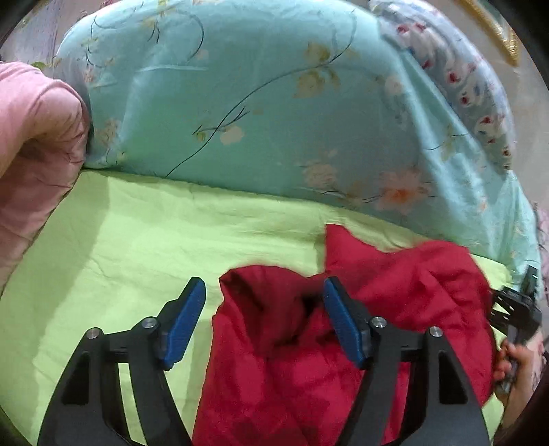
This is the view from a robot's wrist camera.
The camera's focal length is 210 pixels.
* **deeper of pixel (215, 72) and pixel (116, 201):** pixel (116, 201)
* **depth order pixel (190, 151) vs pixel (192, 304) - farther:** pixel (190, 151)
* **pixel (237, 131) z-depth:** 10.2 in
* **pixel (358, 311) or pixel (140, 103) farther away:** pixel (140, 103)
